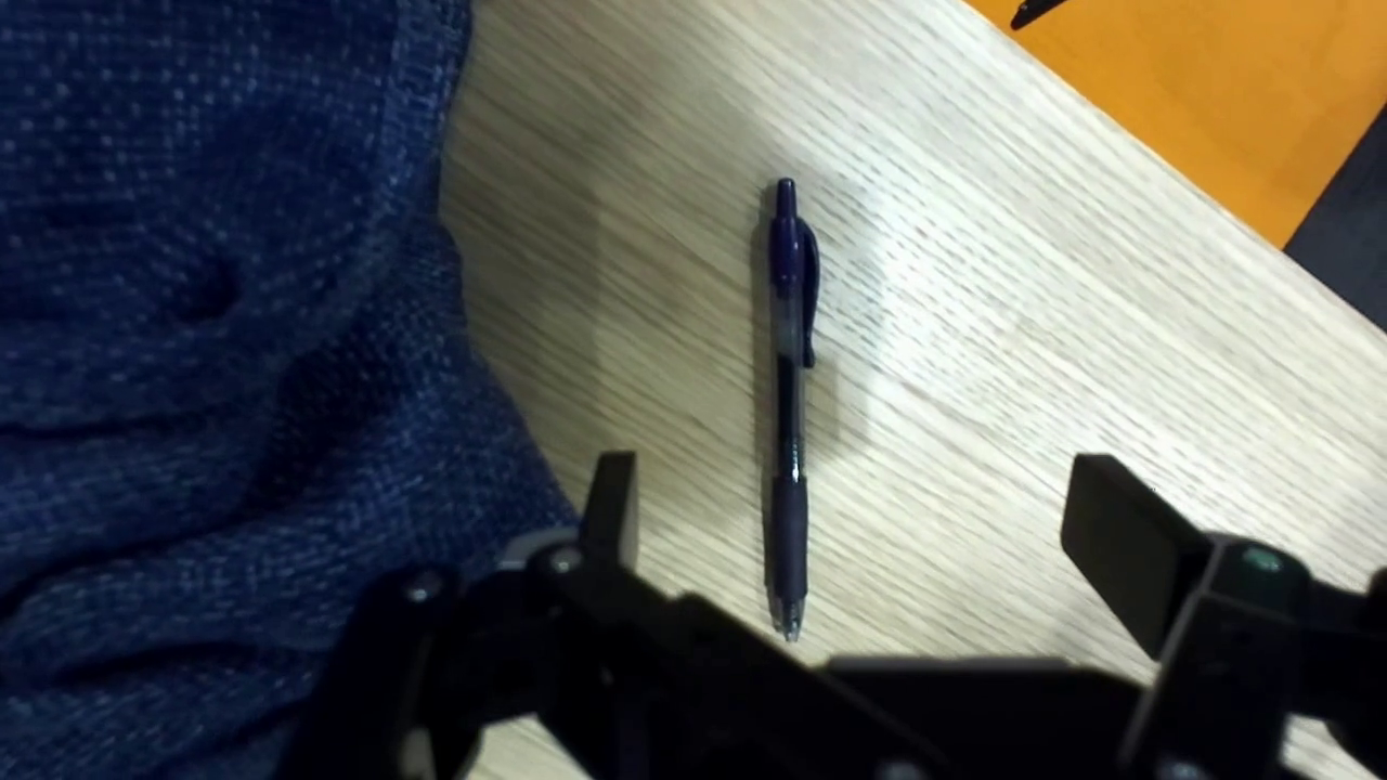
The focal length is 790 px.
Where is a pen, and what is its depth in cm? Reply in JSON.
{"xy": [789, 411], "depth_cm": 24.3}
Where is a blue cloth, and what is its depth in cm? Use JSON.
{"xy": [216, 411], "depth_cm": 15.3}
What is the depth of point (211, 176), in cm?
14.5
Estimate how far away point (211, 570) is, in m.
0.158
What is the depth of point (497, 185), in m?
0.225
